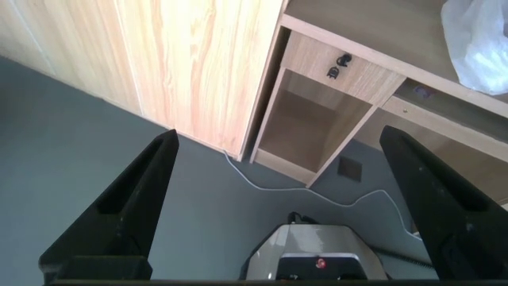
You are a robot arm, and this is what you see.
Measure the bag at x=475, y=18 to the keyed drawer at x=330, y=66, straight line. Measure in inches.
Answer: 12.4 inches.
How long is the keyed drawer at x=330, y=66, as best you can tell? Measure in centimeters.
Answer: 29.4 centimeters.
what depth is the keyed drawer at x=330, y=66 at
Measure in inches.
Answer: 25.8 inches.
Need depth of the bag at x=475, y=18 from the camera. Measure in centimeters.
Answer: 56.6 centimeters.
